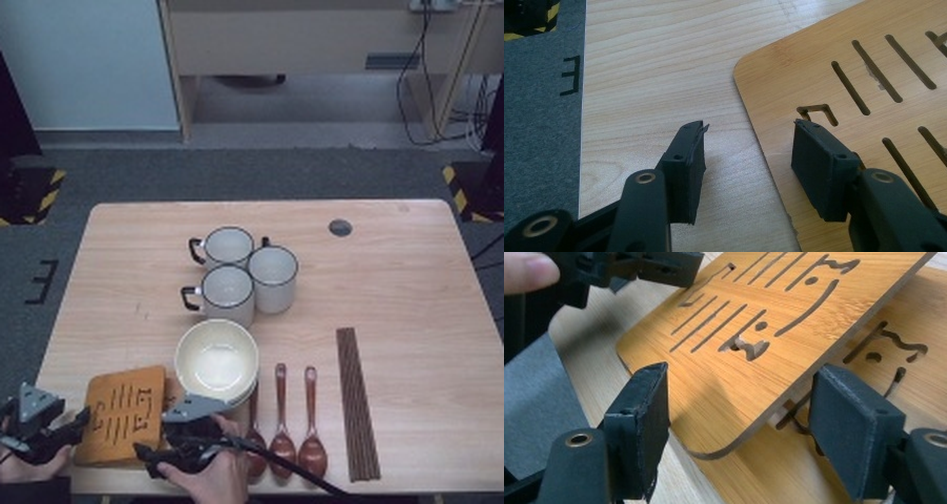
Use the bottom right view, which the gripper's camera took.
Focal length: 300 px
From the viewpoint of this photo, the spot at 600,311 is 23.3 cm away.
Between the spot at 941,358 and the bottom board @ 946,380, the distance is 1.0 cm.
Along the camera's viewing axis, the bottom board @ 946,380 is 11.4 cm out.
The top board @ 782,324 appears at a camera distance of 11.3 cm.
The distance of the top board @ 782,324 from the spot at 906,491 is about 6.8 cm.
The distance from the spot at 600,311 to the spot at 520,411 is 118.7 cm.
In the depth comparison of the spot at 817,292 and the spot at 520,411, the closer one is the spot at 817,292.
